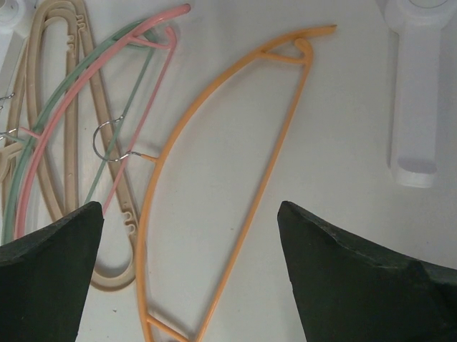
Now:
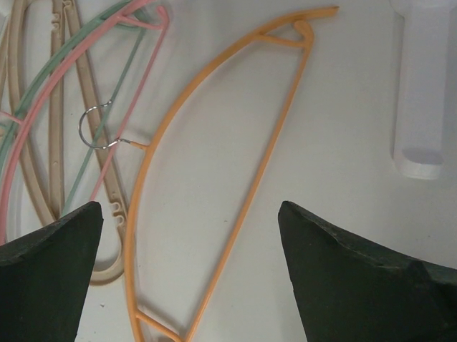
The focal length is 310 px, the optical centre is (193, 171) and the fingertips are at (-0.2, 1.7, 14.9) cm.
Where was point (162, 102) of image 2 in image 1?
[171, 117]
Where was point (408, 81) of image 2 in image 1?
[403, 94]
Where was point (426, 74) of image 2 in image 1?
[420, 88]
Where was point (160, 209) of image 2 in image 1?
[169, 218]
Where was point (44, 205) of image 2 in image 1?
[59, 214]
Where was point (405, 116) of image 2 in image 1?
[400, 128]
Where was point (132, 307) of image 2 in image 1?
[143, 312]
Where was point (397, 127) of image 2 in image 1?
[393, 139]
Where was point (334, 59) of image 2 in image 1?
[333, 74]
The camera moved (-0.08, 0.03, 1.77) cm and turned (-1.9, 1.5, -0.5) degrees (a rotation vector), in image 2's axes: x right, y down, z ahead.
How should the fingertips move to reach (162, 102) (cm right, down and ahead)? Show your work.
In image 1: (171, 117)
Lens distortion: small
Corrected for the turn = (171, 117) rotated by (1.9, -1.5, 0.5) degrees = (163, 106)
Shift in y = 106 − 102 = 4 px, too small to triangulate
Estimated depth ≈ 34.0 cm
Right of the camera = (x − centre x) × depth / focal length = (162 − 193) × 34.0 / 310 = -3.4 cm
Down from the camera = (y − centre y) × depth / focal length = (102 − 171) × 34.0 / 310 = -7.6 cm
From the fingertips = (right, down, depth) − fingertips = (-3.4, -7.6, 34.0) − (-0.2, 1.7, 14.9) = (-3.2, -9.3, 19.1) cm
Would the fingertips close on that exact spot? no
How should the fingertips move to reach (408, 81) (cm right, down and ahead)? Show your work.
In image 1: (403, 94)
Lens distortion: small
Corrected for the turn = (403, 94) rotated by (1.9, -1.5, 0.5) degrees = (394, 86)
Shift in x = 394 − 408 = -14 px
Pixels from centre = 394 − 193 = 201 px
Depth = (focal length × move right − pixels from centre × move ahead) / shift = (310 × (-0.08) − 201 × 1.77) / (-14) = (-24.8 − 355.77) / (-14) = -380.57 / (-14) = 27.2 cm
Right of the camera ≈ 19.1 cm
Down from the camera ≈ -8.1 cm
From the fingertips = (right, down, depth) − fingertips = (19.1, -8.1, 27.2) − (-0.2, 1.7, 14.9) = (19.3, -9.8, 12.3) cm
Would the fingertips close on that exact spot? no
